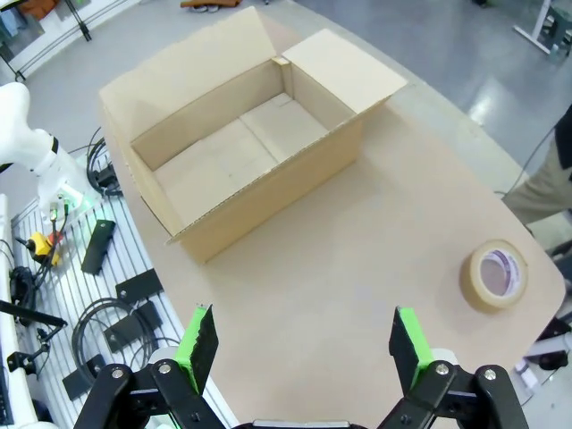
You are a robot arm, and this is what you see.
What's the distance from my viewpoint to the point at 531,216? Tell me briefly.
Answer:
About 107 cm.
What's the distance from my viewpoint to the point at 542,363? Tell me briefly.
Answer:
About 105 cm.
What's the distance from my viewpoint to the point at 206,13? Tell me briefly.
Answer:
About 255 cm.
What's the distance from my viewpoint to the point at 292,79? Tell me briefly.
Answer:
About 62 cm.
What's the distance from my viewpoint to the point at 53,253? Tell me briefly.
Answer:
About 72 cm.
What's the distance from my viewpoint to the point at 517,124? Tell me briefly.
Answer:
About 166 cm.
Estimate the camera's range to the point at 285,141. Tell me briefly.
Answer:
Somewhere near 64 cm.
